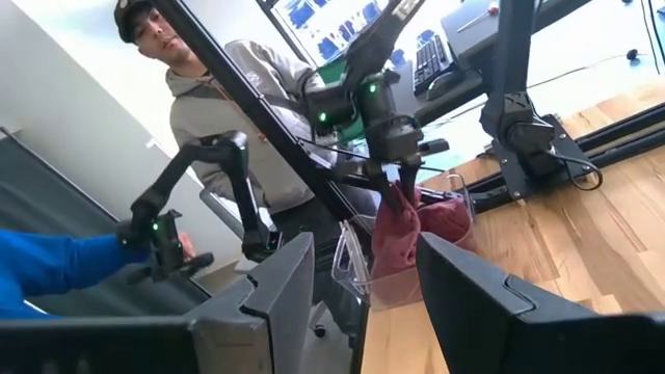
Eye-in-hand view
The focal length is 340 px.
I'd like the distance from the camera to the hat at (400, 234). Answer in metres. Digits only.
0.571

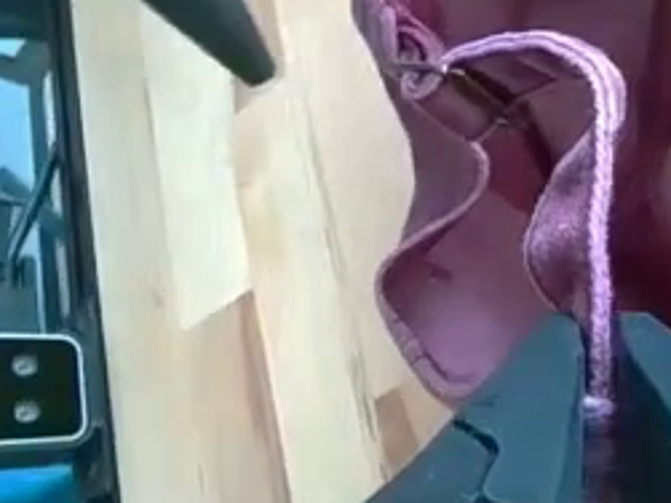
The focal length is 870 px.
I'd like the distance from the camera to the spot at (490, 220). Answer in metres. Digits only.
0.164

